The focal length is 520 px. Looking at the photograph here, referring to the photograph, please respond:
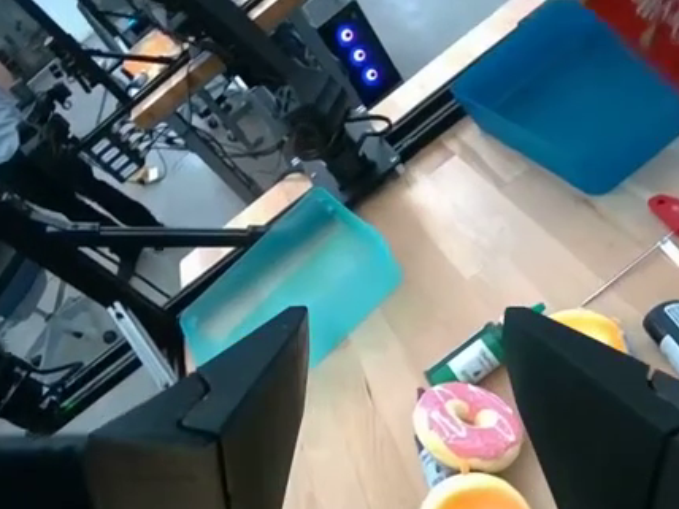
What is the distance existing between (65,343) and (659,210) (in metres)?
2.998

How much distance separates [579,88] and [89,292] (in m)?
0.682

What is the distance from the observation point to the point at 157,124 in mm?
1898

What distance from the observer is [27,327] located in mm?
3091

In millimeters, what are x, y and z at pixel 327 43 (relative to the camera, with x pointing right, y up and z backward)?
(-56, 1038, -2509)

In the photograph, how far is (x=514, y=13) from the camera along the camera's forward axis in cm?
79.2

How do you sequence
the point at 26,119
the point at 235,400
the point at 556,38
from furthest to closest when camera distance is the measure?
1. the point at 26,119
2. the point at 556,38
3. the point at 235,400

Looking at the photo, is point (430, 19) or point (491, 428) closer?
point (491, 428)

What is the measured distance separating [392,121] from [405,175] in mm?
136

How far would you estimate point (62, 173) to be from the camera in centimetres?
195.3

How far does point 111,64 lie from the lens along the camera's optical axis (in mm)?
2080

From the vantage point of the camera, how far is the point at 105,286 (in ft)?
2.317

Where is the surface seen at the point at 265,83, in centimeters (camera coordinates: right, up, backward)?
(-9.0, 21.2, -63.7)

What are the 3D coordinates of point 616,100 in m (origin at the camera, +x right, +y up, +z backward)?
(0.313, 0.174, -0.559)

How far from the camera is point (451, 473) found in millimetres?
384

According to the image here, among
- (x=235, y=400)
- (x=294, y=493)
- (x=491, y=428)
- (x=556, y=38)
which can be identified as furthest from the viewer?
(x=556, y=38)

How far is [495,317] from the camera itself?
1.597 feet

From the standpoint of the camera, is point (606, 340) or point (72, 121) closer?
point (606, 340)

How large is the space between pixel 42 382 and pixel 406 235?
24.49 inches

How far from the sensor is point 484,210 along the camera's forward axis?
58.0 centimetres

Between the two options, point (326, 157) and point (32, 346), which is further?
point (32, 346)

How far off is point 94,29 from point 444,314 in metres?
2.641

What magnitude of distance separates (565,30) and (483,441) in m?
0.526
